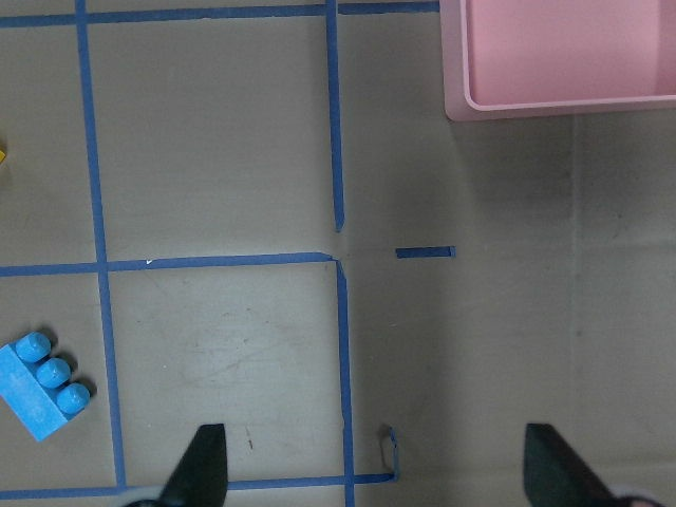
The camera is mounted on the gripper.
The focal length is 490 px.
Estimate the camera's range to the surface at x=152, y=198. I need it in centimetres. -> 48.5 cm
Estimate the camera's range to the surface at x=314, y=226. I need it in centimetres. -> 49.1 cm
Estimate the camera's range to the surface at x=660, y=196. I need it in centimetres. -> 49.6 cm
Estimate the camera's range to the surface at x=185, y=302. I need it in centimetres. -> 49.6 cm
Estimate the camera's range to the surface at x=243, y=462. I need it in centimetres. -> 51.4 cm
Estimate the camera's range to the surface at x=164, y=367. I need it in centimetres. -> 50.2 cm
